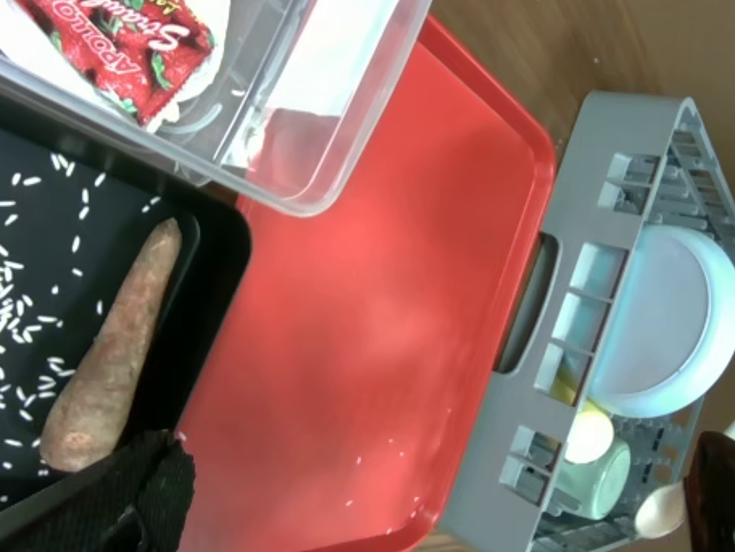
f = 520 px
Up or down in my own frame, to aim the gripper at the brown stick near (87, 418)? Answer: To aim directly at the brown stick near (87, 418), the end effector must shift, in its own frame, down.
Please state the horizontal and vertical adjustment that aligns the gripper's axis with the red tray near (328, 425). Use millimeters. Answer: To center the red tray near (328, 425) on the tool axis, the gripper moves 83 mm to the left and 197 mm down.
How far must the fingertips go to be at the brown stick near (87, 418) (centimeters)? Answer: The brown stick near (87, 418) is 22 cm away.
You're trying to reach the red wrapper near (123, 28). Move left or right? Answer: My answer: left.
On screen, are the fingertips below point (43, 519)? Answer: No.
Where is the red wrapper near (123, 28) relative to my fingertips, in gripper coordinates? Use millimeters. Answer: Using the gripper's own axes, the move from the fingertips to the red wrapper near (123, 28) is 132 mm to the left, 69 mm up and 166 mm forward.
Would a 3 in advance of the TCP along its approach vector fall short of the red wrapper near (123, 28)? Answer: yes
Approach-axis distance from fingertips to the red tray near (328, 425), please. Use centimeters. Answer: 22 cm ahead.
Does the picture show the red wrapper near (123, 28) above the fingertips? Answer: Yes.
